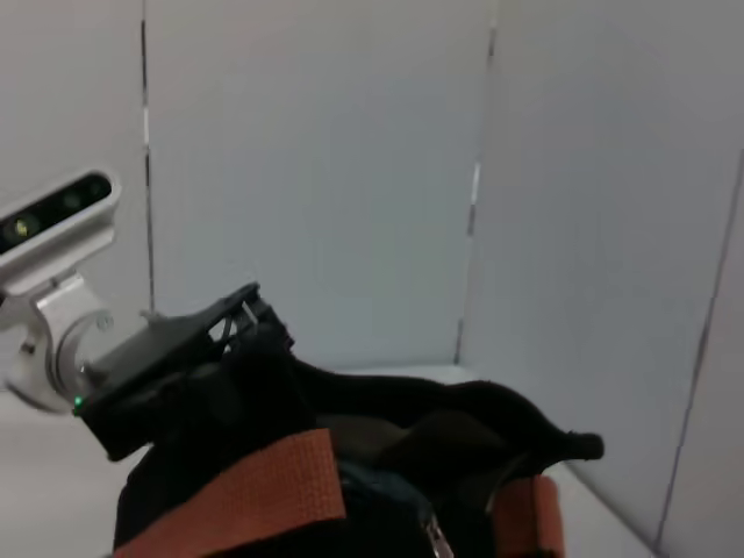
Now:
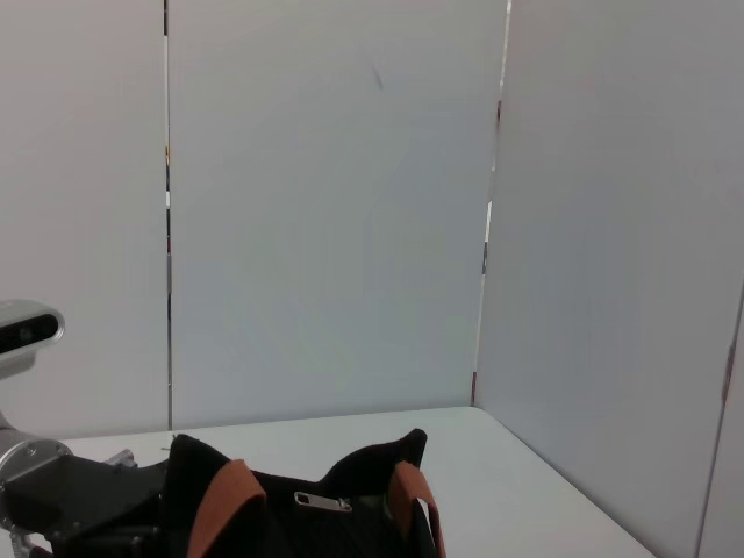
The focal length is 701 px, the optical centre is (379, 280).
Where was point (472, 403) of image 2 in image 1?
[457, 362]
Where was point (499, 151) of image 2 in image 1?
[489, 109]
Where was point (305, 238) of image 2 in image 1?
[289, 198]
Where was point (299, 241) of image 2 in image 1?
[283, 200]
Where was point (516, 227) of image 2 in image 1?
[503, 189]
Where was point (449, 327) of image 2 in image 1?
[434, 287]
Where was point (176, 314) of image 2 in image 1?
[159, 273]
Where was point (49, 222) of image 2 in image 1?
[28, 181]
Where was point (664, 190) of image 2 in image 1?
[647, 161]
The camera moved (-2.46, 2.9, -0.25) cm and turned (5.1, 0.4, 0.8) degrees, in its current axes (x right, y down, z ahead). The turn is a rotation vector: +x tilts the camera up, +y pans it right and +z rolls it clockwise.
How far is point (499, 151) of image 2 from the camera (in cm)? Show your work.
Same point in image 1: (489, 109)
Lens distortion: small
Without the rotation = (489, 109) rotated by (-5.1, -0.4, -0.8) degrees = (480, 173)
Disparity in y = 173 - 151 = 22 px
Pixels from centre = 173 - 280 = -107 px
Depth = (focal length × move down - pixels from centre × move ahead) / disparity = (701 × 2.9 - (-107) × (-0.25)) / 22 = (2032.9 - 26.75) / 22 = 2006.15 / 22 = 91.2 cm
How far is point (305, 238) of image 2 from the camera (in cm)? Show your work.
Same point in image 1: (289, 198)
Lens distortion: small
Without the rotation = (289, 198) rotated by (-5.1, -0.4, -0.8) degrees = (284, 262)
Disparity in y = 262 - 238 = 24 px
Pixels from centre = 262 - 280 = -18 px
Depth = (focal length × move down - pixels from centre × move ahead) / disparity = (701 × 2.9 - (-18) × (-0.25)) / 24 = (2032.9 - 4.5) / 24 = 2028.4 / 24 = 84.5 cm
